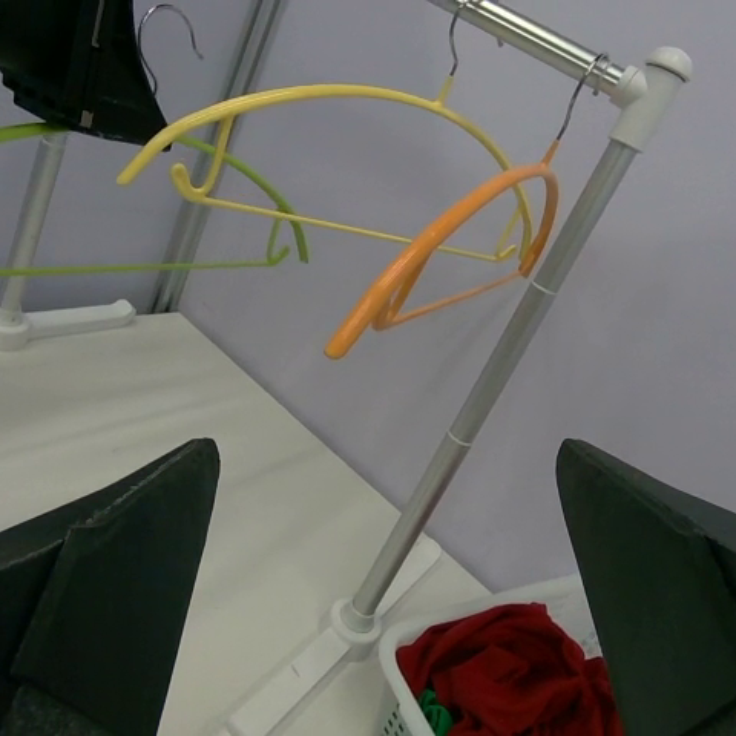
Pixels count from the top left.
Relative to the end effector, the metal hook at (603, 57) falls on the right.
The white basket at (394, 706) lies roughly 40.7 cm from the fingertips.
The camera is separated from the metal hook at (603, 57) by 40.2 cm.
